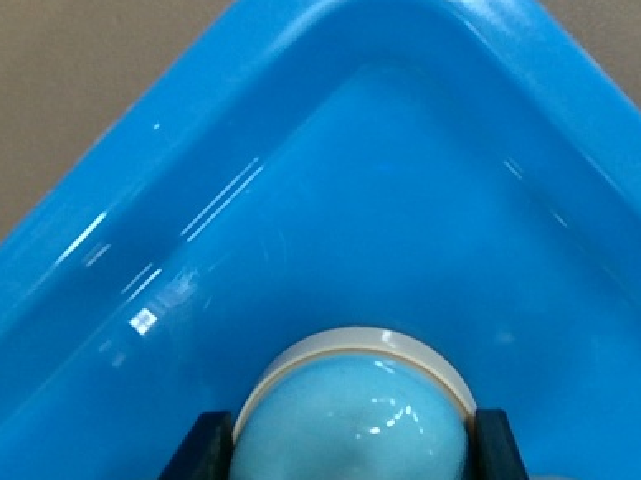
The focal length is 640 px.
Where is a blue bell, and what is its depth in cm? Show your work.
Pixel: (351, 470)
Endpoints: (232, 462), (470, 462)
Size in the image = 470 - 232 = 238 px
Physical size ≈ 5.3 cm
Depth = focal length * physical size / size in the image = 640 * 5.3 / 238 = 14.3 cm
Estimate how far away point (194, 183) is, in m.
0.14
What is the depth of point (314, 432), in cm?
13.6
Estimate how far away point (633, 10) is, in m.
0.16
